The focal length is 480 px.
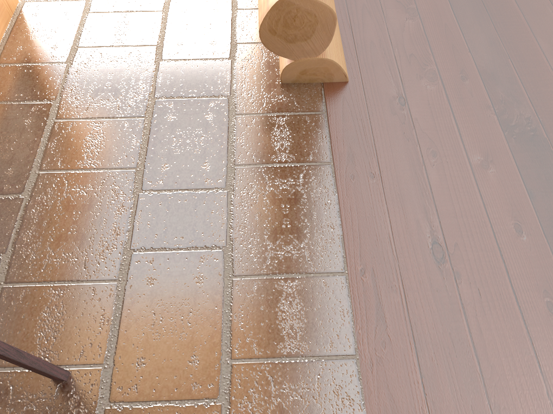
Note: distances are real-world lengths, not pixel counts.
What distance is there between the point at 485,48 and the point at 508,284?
52.9 inches

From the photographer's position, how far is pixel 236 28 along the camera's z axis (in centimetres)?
256

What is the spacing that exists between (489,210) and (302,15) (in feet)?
3.62

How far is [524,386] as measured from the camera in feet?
4.97

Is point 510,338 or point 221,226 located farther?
point 221,226

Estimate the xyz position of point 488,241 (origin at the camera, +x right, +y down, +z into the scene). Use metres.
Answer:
(0.80, 0.13, 1.81)

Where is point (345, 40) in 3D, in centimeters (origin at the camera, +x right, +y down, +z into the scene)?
(36, -86, 250)

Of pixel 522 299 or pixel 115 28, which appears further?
pixel 115 28

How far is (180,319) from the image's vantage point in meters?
1.64

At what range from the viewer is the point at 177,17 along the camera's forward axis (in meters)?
2.62

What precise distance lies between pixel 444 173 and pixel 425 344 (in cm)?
75

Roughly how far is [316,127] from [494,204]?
807 millimetres

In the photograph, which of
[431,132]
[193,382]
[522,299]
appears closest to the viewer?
[193,382]

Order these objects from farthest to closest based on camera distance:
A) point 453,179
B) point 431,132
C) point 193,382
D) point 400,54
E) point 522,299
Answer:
point 400,54 → point 431,132 → point 453,179 → point 522,299 → point 193,382

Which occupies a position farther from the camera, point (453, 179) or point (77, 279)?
point (453, 179)

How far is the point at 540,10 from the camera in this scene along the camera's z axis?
8.69ft

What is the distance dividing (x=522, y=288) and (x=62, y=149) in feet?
6.28

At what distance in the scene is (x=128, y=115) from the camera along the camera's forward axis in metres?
2.20

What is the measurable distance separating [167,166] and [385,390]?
1.21m

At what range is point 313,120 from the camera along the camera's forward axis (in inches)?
85.8

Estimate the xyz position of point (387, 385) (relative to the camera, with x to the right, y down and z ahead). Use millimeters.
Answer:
(351, 564, 1518)

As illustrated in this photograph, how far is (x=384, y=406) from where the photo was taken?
4.87 ft

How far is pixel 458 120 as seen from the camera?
2.17m
